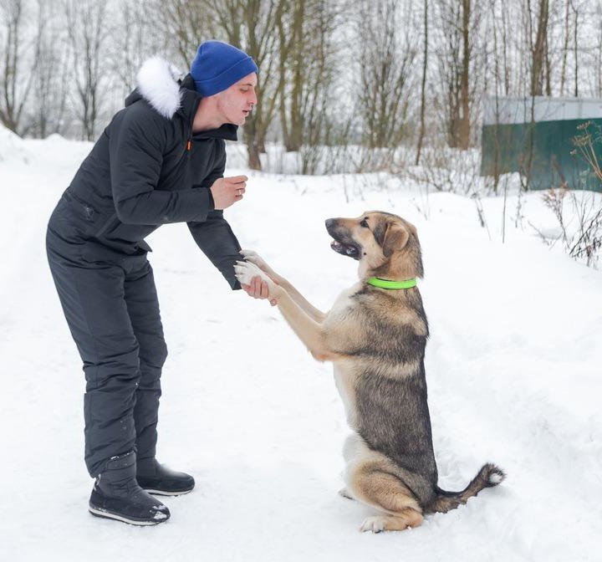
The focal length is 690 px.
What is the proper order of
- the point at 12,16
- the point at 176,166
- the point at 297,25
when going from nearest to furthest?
the point at 176,166
the point at 297,25
the point at 12,16

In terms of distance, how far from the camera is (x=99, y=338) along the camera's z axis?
306cm

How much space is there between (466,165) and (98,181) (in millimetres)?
10894

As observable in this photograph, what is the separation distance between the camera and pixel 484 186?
12977 mm

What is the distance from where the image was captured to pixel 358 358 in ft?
11.2

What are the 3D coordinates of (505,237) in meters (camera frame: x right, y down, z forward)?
(2.41, -0.51, 8.09)

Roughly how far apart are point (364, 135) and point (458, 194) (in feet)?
18.8

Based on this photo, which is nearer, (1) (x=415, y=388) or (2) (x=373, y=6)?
(1) (x=415, y=388)

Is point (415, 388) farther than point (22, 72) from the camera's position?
No

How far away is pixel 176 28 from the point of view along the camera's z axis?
21688 millimetres

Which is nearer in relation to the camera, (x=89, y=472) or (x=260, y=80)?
(x=89, y=472)

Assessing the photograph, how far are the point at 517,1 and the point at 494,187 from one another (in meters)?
3.29

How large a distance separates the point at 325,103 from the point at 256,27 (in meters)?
4.39

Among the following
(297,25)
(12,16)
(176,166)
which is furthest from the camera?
(12,16)

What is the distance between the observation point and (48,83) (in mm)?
46219

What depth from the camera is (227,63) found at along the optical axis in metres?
3.08

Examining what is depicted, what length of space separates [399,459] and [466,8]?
1879 cm

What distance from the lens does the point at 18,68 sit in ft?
144

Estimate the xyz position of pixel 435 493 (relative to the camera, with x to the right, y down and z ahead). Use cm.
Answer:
(62, 99, 319)

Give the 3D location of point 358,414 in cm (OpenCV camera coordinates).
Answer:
(28, 66, 337)

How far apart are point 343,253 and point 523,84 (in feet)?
34.8

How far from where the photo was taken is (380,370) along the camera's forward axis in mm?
3365

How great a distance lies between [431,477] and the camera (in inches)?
126
